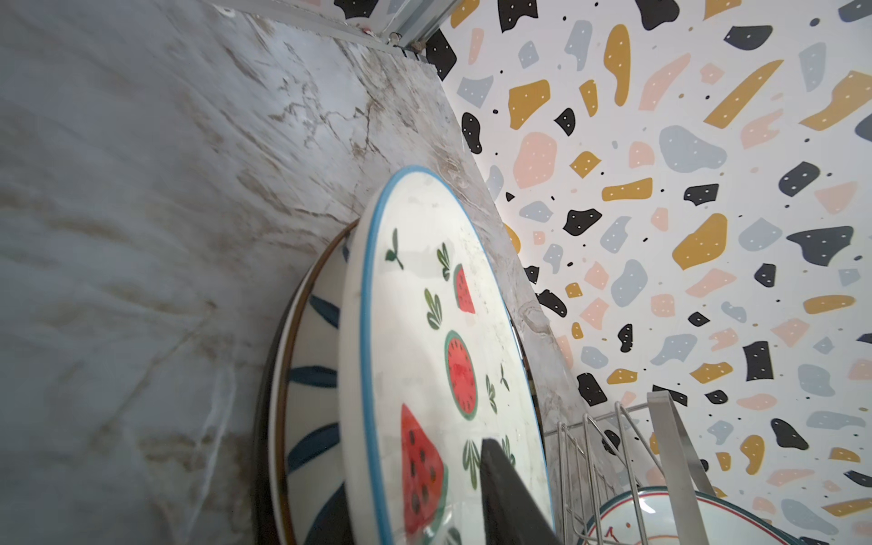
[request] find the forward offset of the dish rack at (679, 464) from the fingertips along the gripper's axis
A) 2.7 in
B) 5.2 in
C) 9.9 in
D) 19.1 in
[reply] A) 2.7 in
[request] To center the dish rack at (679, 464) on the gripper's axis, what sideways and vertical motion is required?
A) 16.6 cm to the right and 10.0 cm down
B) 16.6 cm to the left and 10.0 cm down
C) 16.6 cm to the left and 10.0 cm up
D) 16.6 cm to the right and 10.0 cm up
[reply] A) 16.6 cm to the right and 10.0 cm down
